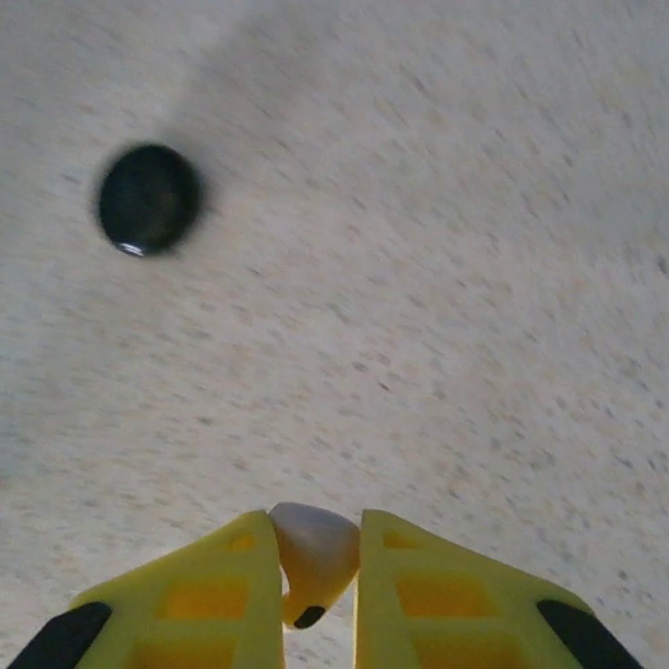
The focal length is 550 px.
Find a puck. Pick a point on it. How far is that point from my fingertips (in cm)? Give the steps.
Where the fingertips would meet: pixel (320, 544), depth ≈ 9.3 cm
Puck: pixel (150, 200), depth ≈ 22.6 cm
Forward = object depth - fingertip depth = 22.6 - 9.3 = 13.3 cm
Right of the fingertips ≈ -6.8 cm
Down from the fingertips ≈ -9.3 cm
Straight-line distance = √(forward² + right² + down²) = √(13.3² + (-6.8)² + (-9.3)²) = 17.6 cm
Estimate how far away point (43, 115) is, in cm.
27.3
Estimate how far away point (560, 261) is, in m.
0.20
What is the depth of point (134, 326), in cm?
24.7
